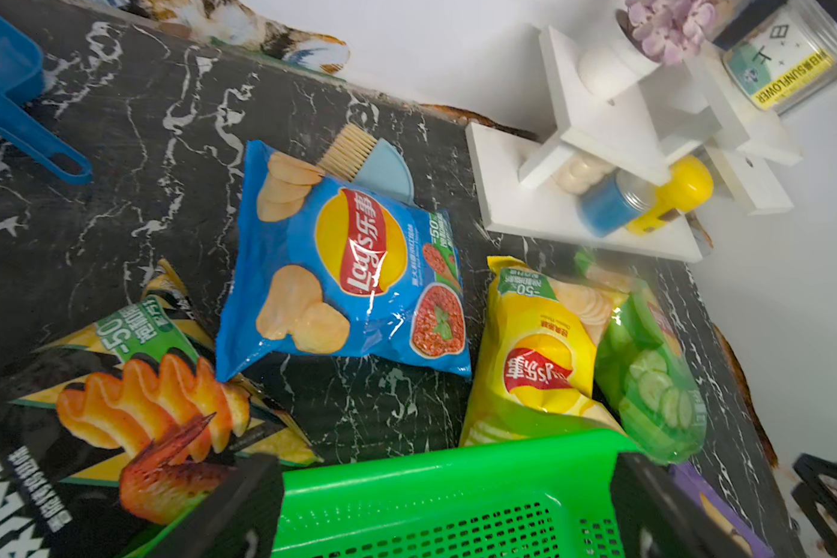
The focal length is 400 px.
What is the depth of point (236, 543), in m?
0.07
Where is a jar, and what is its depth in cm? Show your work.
Position in the image: (793, 48)
Edge pixels: (762, 24), (811, 81)
Size in pixels = sqrt((811 - 762)**2 + (81 - 24)**2) = 75 px
Real size ~ 7.8 cm
Distance = focal length * real size / size in pixels = 400 * 7.8 / 75 = 41.6 cm
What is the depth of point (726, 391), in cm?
60.5
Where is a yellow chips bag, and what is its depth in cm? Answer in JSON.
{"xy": [549, 316], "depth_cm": 37.6}
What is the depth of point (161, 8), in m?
0.40
